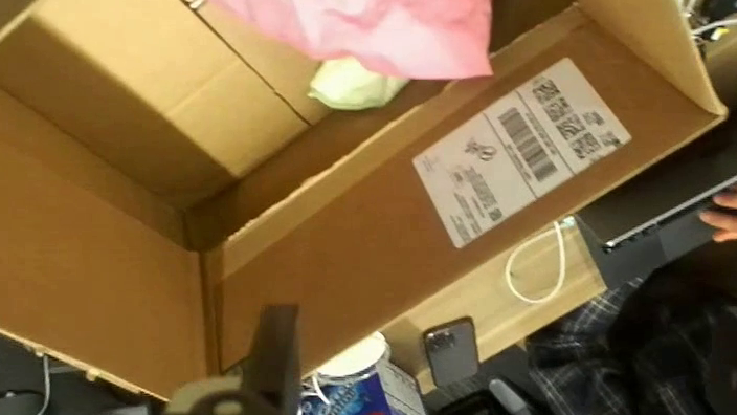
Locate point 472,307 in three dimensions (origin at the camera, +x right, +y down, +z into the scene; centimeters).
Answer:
(14.8, 14.3, 108.7)

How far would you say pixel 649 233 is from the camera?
105.1 centimetres

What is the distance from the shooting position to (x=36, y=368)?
2088mm

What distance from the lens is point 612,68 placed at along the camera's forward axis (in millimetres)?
598

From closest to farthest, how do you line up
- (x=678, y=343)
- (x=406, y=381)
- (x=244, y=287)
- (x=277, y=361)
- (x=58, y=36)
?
1. (x=277, y=361)
2. (x=58, y=36)
3. (x=244, y=287)
4. (x=406, y=381)
5. (x=678, y=343)

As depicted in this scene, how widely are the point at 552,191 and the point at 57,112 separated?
1.452 ft

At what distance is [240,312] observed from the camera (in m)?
0.69

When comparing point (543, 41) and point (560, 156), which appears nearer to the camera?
point (560, 156)

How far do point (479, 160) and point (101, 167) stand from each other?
0.35 m

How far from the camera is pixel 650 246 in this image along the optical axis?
1.08 meters

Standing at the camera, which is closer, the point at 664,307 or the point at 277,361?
the point at 277,361

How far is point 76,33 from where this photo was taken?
0.65 m

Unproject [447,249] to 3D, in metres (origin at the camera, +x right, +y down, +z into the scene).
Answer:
(0.062, 0.033, 0.601)

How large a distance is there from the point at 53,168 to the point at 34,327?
18.3cm

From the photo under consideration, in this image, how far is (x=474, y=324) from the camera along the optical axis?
112.0 centimetres

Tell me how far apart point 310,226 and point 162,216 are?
0.17 meters

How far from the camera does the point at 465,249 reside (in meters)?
0.59
